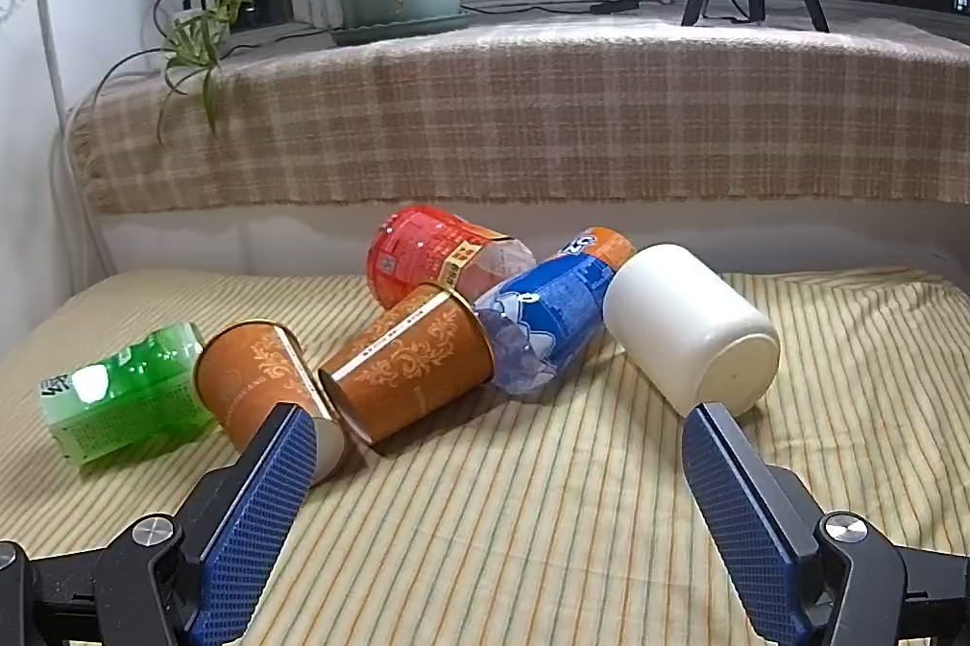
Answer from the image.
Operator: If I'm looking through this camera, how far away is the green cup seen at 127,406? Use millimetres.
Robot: 293 millimetres
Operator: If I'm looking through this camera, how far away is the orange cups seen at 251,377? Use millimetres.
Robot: 286 millimetres
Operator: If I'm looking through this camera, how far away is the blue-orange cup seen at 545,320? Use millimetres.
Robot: 331 millimetres
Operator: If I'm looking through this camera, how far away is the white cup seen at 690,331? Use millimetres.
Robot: 291 millimetres
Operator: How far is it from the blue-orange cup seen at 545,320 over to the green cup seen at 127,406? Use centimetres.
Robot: 25.6 centimetres
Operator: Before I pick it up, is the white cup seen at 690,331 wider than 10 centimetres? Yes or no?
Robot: No
